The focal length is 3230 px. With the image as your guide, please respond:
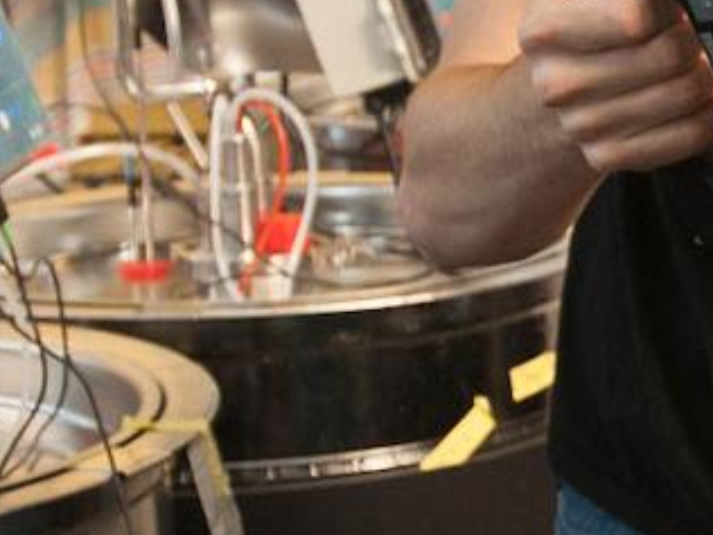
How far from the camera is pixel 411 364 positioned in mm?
2498

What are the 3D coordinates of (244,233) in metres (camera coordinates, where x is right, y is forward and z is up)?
(-0.09, 2.78, 0.03)

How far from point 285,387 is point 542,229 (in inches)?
36.6

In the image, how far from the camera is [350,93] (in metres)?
2.77

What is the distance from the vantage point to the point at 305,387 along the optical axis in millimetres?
2483

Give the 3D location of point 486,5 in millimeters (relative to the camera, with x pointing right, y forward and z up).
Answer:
(64, 1614, 129)

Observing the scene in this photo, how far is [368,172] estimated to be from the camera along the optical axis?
3179 mm

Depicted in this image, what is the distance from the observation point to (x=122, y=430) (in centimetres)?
213

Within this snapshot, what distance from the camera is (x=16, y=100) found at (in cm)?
206

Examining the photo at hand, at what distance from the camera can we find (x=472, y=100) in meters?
1.53

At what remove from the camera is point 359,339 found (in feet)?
8.13

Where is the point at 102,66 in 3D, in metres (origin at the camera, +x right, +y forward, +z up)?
(-0.29, 3.97, 0.24)

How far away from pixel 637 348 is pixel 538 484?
900 millimetres

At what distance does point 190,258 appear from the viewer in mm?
2818

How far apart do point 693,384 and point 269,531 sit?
865 mm
